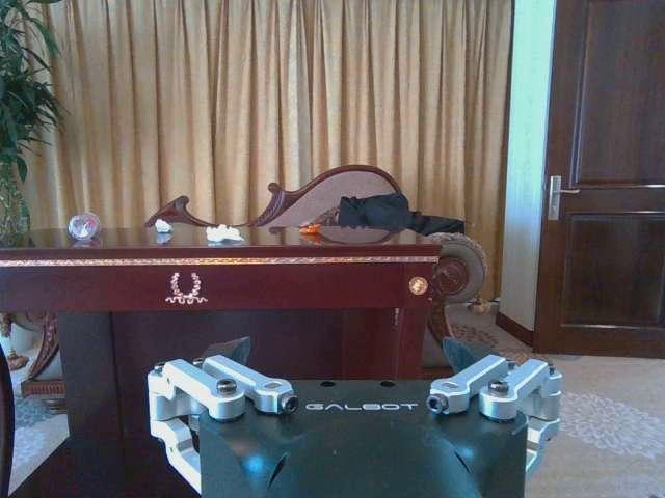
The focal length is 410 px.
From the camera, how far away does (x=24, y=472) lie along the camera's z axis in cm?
133.2

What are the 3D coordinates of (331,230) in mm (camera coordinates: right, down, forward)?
(9, -60, 1181)

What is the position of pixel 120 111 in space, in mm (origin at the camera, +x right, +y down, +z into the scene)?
(-1463, -980, 2809)

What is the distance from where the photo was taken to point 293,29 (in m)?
2.786

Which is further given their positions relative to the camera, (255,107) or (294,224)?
(255,107)

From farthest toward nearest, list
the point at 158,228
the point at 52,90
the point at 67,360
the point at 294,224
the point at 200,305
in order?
the point at 52,90
the point at 294,224
the point at 67,360
the point at 158,228
the point at 200,305

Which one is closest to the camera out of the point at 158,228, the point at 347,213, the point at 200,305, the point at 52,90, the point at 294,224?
the point at 200,305

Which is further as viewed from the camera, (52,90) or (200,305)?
(52,90)

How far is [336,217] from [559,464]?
146.4 centimetres

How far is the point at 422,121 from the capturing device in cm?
298.2

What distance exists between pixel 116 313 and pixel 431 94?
2539mm

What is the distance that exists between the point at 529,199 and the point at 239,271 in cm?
200.9

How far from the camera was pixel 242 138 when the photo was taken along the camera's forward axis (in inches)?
113.75

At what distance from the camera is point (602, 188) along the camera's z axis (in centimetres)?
210.2

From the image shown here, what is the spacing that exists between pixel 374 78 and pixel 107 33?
6.116 ft

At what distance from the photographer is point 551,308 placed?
2.236 m

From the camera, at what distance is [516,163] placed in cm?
252.7

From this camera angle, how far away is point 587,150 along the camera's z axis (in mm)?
2092

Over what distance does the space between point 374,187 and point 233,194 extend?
1.107 meters

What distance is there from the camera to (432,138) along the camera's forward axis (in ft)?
9.755

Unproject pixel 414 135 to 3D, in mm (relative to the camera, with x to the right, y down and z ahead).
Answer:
(620, -848, 2953)

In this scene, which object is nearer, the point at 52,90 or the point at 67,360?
the point at 67,360

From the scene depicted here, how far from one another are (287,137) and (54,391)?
2.052 meters
